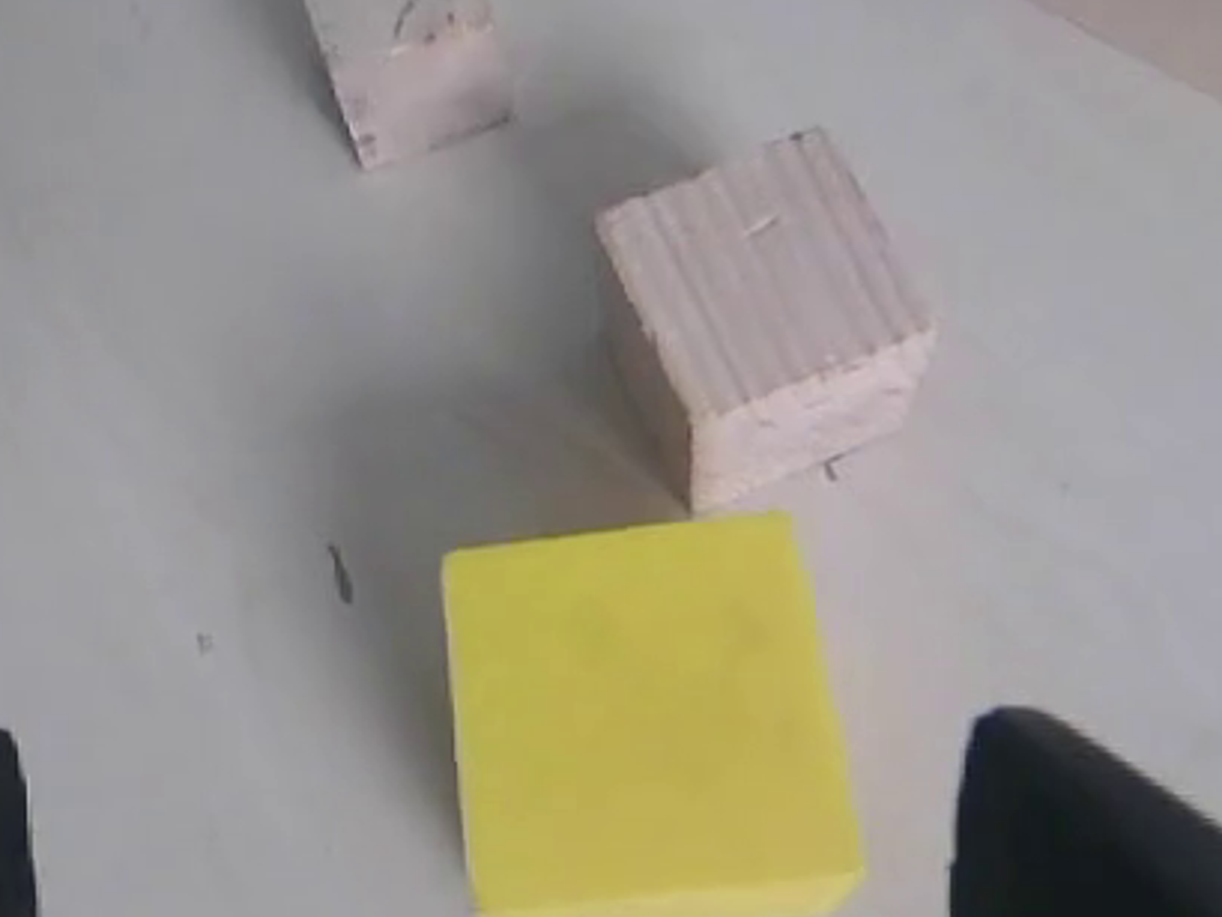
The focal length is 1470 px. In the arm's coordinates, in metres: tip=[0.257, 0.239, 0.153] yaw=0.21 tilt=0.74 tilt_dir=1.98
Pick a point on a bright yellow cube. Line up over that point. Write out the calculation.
Bright yellow cube: pixel (649, 751)
Where the gripper would land: (600, 903)
Offset right in the image ~ 0.008 m
Offset up in the image ~ 0.023 m
Image right, in the arm's axes = (cos(yaw), sin(yaw)) = (cos(0.21), sin(0.21)) = (0.978, 0.208)
Image up, in the arm's axes = (-sin(yaw), cos(yaw)) = (-0.208, 0.978)
Move = offset right * image right + offset up * image up = 0.008 * (0.978, 0.208) + 0.023 * (-0.208, 0.978) = (0.003, 0.024) m
Target = tip + move = (0.257, 0.239) + (0.003, 0.024) = (0.260, 0.263) m
Length of the move = sqrt(0.003**2 + 0.024**2) = 0.024 m
Lined up before moving (within 0.02 m)? 0.024 >= 0.02, so no
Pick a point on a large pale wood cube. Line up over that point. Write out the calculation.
Large pale wood cube: pixel (769, 324)
Where the gripper would land: (600, 903)
Offset right in the image ~ 0.032 m
Offset up in the image ~ 0.105 m
Image right, in the arm's axes = (cos(yaw), sin(yaw)) = (cos(0.21), sin(0.21)) = (0.978, 0.208)
Image up, in the arm's axes = (-sin(yaw), cos(yaw)) = (-0.208, 0.978)
Move = offset right * image right + offset up * image up = 0.032 * (0.978, 0.208) + 0.105 * (-0.208, 0.978) = (0.009, 0.109) m
Target = tip + move = (0.257, 0.239) + (0.009, 0.109) = (0.266, 0.348) m
Length of the move = sqrt(0.009**2 + 0.109**2) = 0.109 m
Lined up before moving (within 0.02 m)? 0.109 >= 0.02, so no
